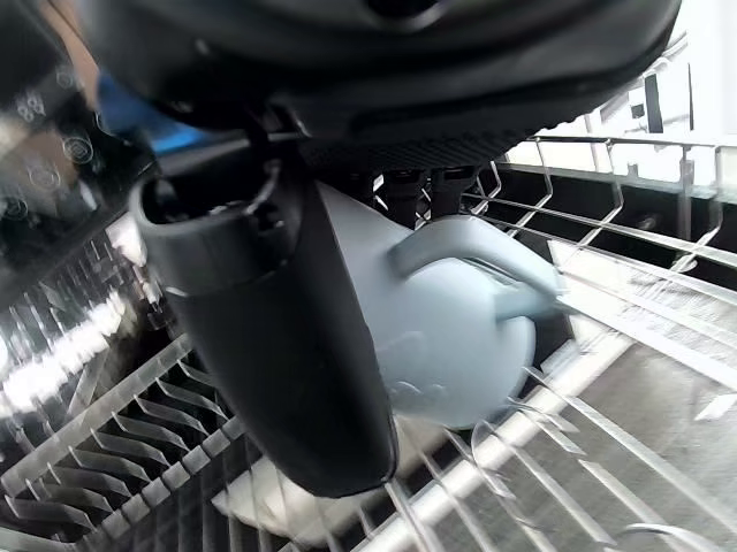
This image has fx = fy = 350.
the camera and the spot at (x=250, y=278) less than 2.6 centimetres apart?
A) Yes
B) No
B)
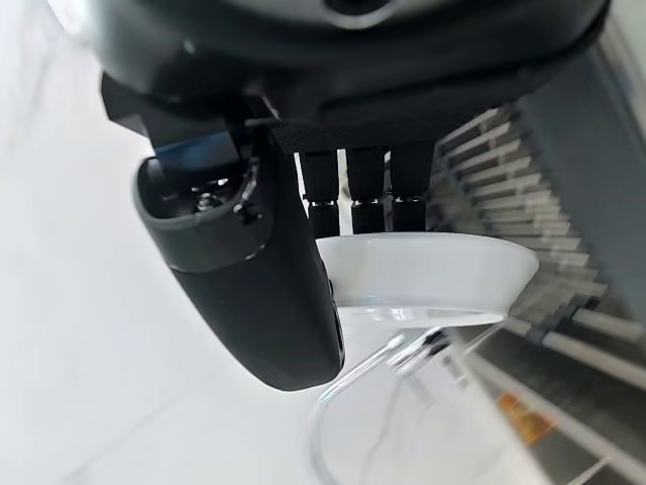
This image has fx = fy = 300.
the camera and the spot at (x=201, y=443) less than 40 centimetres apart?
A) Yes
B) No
B)
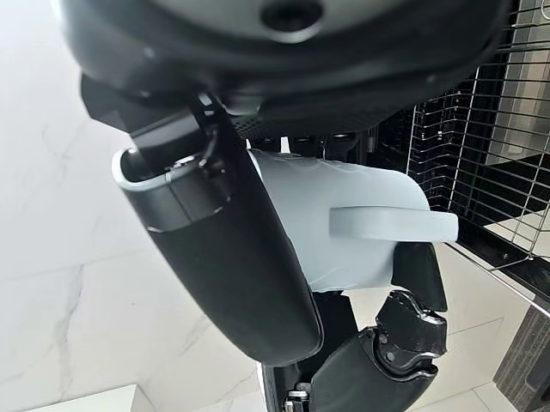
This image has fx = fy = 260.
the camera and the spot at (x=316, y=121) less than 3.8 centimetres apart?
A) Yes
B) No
B)
